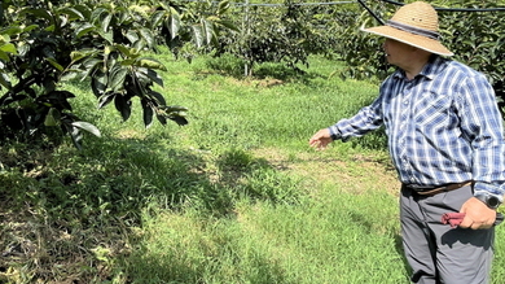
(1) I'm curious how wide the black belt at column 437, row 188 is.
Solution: 0.1 feet.
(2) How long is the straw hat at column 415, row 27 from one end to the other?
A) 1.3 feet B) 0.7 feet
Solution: A
